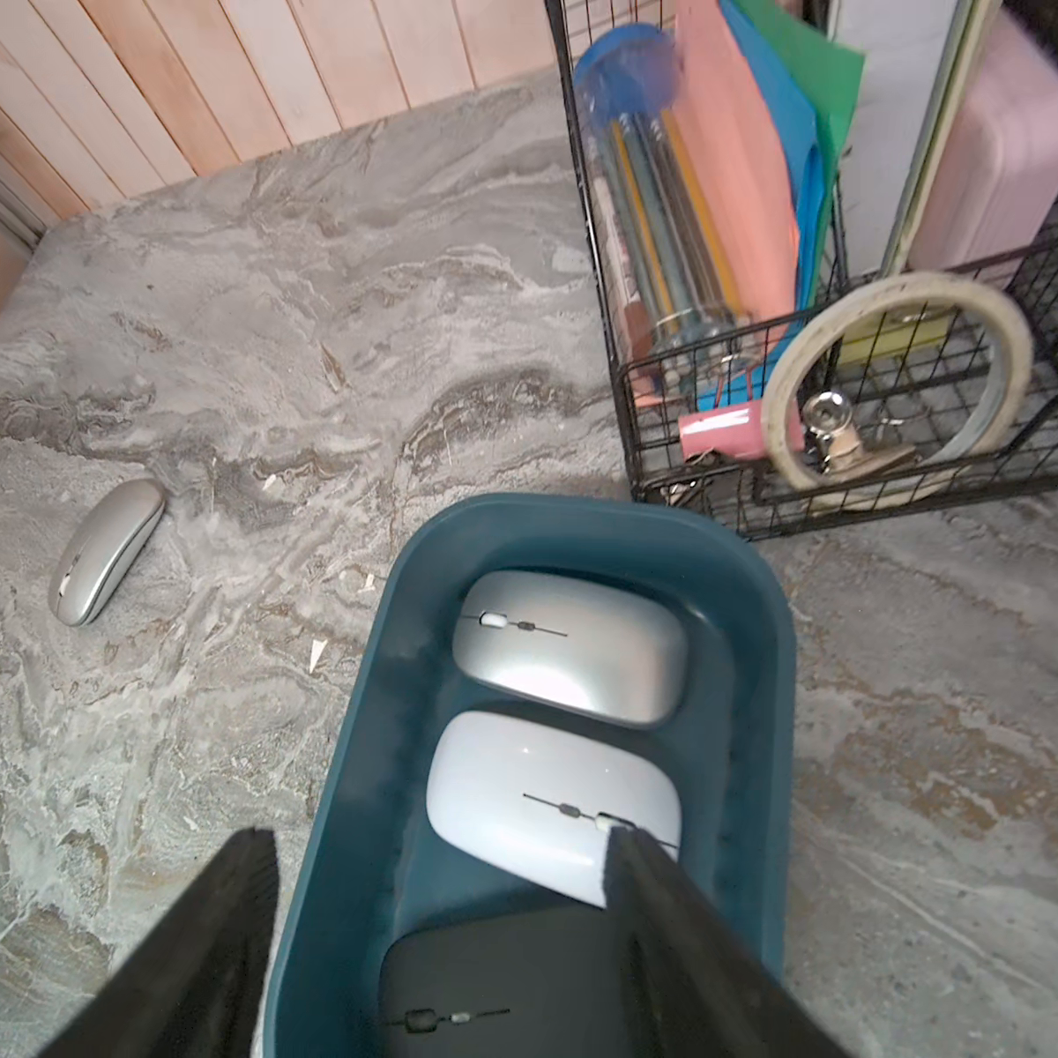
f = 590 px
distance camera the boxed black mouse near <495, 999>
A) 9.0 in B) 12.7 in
A

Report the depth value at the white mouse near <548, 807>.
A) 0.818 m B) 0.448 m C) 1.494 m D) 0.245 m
D

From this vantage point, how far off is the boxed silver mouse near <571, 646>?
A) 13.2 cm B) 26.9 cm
B

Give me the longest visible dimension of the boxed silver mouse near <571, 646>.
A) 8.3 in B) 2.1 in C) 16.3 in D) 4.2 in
D

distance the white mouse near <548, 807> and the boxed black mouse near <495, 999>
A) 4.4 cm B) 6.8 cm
B

